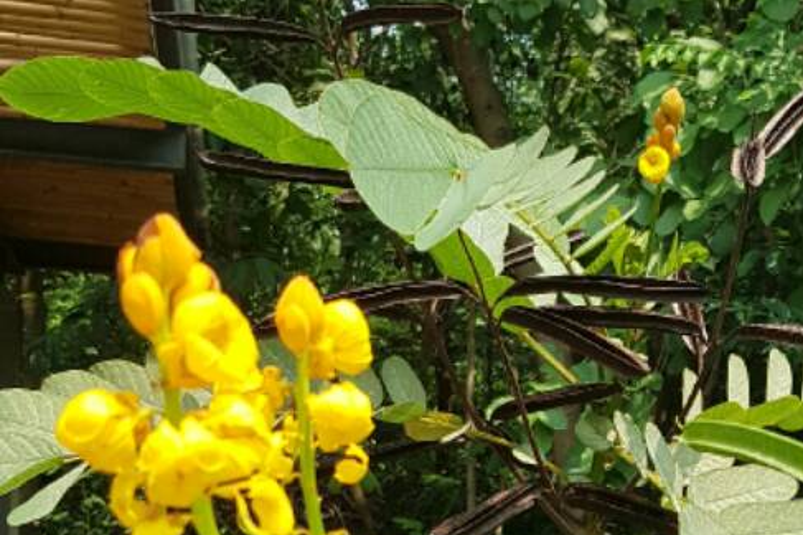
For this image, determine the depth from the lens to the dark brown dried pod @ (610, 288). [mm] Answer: It's 1502 mm away.
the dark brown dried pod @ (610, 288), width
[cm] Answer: I'd say 1.5 cm.
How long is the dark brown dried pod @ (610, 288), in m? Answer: I'd say 0.136 m.
